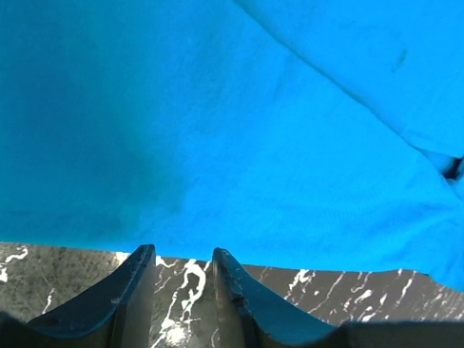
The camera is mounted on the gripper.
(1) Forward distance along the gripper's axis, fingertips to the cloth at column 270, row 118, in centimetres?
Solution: 6.1 centimeters
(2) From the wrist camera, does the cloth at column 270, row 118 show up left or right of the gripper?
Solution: right
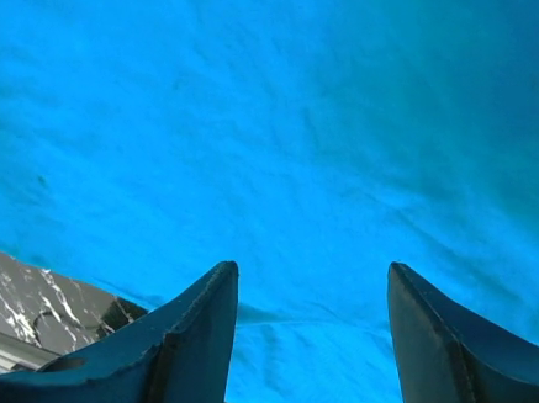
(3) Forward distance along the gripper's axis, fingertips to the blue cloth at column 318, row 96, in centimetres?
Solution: 6.5 centimeters
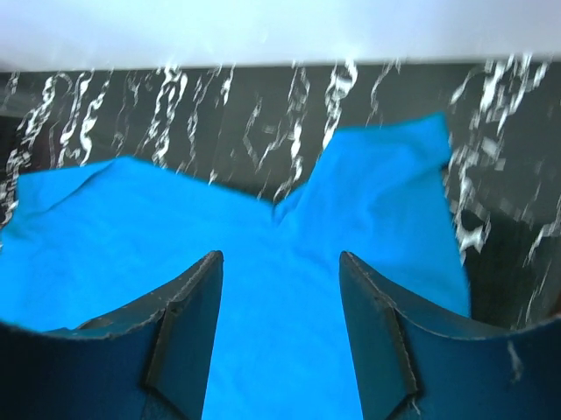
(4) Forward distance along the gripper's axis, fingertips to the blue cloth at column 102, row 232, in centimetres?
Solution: 18.0 centimeters
